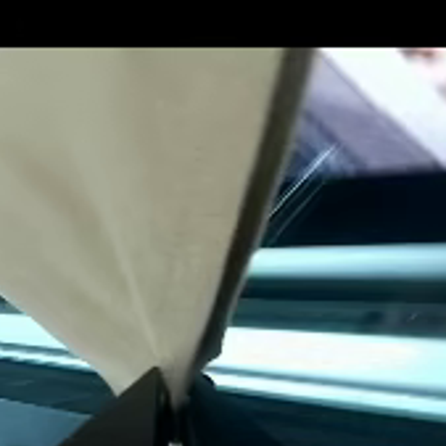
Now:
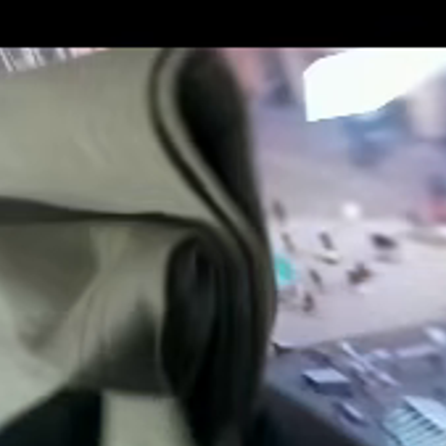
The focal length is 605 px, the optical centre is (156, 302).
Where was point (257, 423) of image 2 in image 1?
on the gripper
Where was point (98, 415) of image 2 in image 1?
on the gripper
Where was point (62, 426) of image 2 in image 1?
on the gripper
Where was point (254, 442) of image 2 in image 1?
on the gripper
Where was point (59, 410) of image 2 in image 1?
on the gripper
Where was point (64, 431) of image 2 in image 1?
on the gripper
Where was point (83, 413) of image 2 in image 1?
on the gripper
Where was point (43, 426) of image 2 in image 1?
on the gripper
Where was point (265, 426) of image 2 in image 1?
on the gripper
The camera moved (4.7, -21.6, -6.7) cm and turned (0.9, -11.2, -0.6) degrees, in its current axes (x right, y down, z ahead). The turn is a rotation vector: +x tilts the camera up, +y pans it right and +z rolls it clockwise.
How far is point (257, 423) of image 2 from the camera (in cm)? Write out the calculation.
Same point in image 1: it moves with the camera, so can't triangulate
Depth ≈ 13.9 cm
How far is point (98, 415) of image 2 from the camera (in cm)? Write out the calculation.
Same point in image 1: it moves with the camera, so can't triangulate
Depth ≈ 14.8 cm
